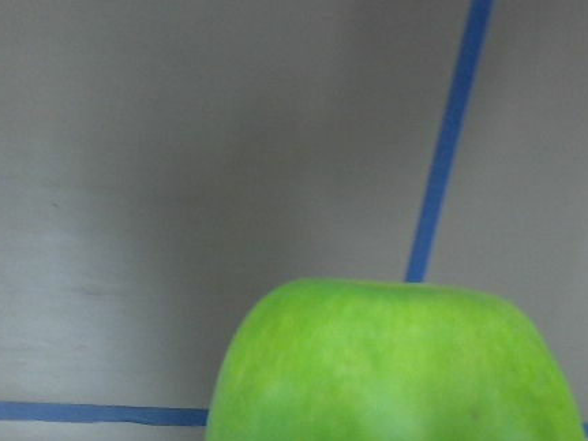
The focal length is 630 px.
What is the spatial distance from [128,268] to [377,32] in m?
0.15

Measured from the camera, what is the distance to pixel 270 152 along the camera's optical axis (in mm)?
282

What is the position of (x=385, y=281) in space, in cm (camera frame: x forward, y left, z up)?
(30.6, -4.5, -3.0)

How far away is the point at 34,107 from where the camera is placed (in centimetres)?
26.5

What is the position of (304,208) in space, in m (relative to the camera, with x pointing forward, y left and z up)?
(0.291, -0.005, 0.006)

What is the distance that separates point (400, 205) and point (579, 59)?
0.346 ft

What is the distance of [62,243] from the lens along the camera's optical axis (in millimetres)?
282

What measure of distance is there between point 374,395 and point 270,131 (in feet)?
0.53

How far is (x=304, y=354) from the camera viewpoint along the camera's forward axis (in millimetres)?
149

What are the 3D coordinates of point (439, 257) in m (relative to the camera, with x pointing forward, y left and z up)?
(0.306, -0.072, -0.018)

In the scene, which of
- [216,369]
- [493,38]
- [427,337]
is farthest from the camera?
[216,369]

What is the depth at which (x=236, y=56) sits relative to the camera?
268 millimetres

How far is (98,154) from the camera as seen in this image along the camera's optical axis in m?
0.27

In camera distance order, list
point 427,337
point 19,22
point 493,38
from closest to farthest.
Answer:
point 427,337, point 19,22, point 493,38

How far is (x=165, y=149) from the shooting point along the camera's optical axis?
0.28 meters

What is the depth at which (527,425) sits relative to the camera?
0.13 m

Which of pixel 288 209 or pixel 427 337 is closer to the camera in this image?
pixel 427 337

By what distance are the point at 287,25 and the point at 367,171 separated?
0.07 m

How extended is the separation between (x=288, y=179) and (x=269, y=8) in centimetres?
7.2

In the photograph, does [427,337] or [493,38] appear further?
[493,38]

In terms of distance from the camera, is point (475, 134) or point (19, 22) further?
point (475, 134)

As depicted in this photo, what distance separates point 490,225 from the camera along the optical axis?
0.999ft

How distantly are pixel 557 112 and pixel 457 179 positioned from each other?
56 mm
